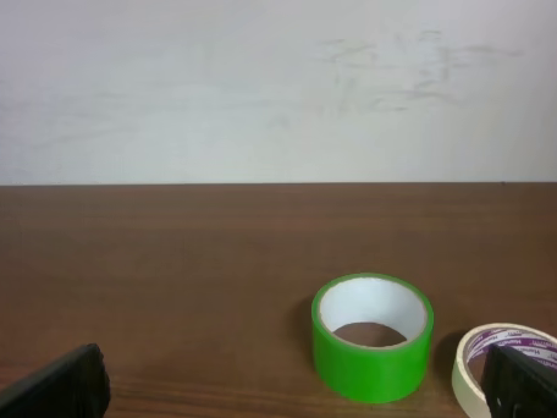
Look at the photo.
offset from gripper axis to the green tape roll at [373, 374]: Right 5.0 centimetres and down 13.7 centimetres
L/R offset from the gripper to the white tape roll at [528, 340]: Right 17.6 centimetres
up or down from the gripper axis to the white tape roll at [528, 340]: Down
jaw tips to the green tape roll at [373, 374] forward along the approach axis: 13.0 centimetres
